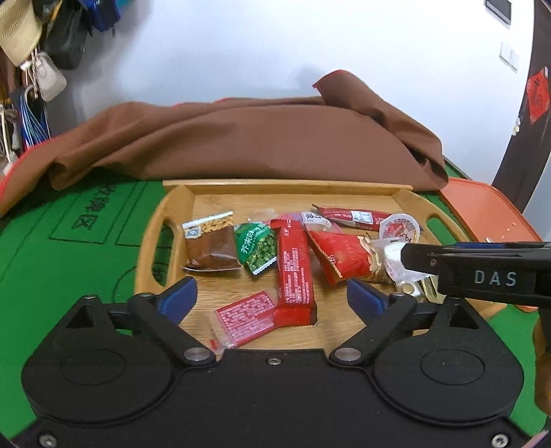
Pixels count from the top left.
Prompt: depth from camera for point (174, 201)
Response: 10.7 in

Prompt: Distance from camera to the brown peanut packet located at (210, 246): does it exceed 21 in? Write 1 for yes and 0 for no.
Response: 0

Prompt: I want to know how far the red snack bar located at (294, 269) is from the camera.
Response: 8.1 in

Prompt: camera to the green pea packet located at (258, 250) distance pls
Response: 8.8 in

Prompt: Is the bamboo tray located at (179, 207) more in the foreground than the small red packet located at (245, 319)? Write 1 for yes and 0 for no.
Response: 0

